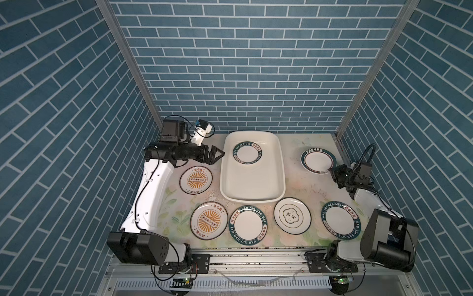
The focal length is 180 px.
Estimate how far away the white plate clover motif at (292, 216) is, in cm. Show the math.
Real size ≈ 18.4 cm
Endpoints: (273, 216), (311, 216)
Size in the image = 311 − 273 = 38 px
Depth = focal length × real size ÷ size in the image = 180 × 18.4 ÷ 38 = 87.2 cm
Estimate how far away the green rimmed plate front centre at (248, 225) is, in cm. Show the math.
Real size ≈ 17.9 cm
Endpoints: (234, 211), (262, 239)
Size in the image = √((262 − 234)² + (239 − 211)²) = 40 px
Depth = focal length × real size ÷ size in the image = 180 × 17.9 ÷ 40 = 80.5 cm
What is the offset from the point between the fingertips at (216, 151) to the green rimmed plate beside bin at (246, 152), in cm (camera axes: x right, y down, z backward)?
12.7, 0.9, -39.0
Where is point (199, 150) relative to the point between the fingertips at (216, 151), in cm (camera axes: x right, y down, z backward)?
-4.2, -0.6, 9.3
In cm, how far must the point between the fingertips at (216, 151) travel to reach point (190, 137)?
12.9
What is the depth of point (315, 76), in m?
0.96
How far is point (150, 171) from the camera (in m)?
0.46
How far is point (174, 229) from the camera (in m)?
0.84
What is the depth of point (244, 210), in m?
0.89
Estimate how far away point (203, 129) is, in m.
0.64
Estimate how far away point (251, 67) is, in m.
0.92
